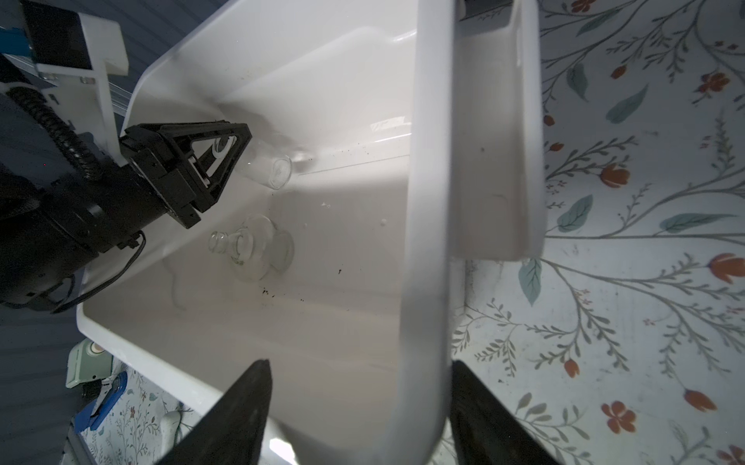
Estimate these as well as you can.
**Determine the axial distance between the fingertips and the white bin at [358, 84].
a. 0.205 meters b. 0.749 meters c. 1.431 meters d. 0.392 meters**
a

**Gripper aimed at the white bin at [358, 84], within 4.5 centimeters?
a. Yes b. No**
b

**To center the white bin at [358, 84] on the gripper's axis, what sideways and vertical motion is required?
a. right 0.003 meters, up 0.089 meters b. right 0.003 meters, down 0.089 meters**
a

